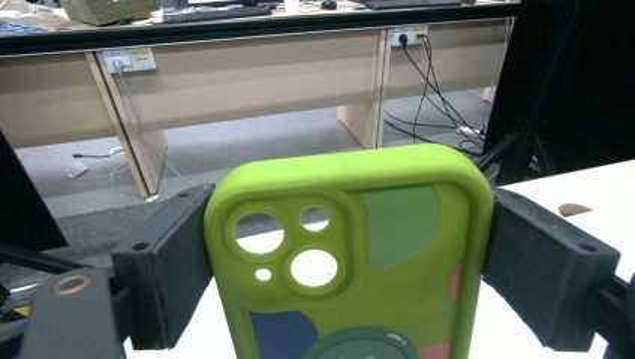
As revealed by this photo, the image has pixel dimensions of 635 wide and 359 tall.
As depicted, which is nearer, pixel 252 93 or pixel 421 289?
pixel 421 289

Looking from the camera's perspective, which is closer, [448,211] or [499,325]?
[448,211]

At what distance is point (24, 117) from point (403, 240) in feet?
5.588

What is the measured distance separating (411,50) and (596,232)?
1.334m

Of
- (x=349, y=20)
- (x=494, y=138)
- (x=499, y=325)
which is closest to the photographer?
(x=499, y=325)

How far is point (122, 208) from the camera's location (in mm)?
1544

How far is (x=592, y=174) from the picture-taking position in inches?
19.57

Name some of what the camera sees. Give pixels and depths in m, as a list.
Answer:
- green phone case (352, 255): 0.079 m

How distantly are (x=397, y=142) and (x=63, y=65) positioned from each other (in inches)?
63.38

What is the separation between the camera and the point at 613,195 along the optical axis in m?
0.452

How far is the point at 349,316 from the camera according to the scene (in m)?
0.087

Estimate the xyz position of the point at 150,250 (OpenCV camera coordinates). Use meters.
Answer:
(-0.031, 0.013, 0.061)

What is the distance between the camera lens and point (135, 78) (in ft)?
4.319

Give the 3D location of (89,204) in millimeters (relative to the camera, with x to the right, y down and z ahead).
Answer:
(-1119, 119, 1585)

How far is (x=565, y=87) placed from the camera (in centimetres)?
121.4

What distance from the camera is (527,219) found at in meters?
0.070

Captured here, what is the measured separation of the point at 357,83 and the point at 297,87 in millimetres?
300

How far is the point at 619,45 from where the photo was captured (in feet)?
3.400
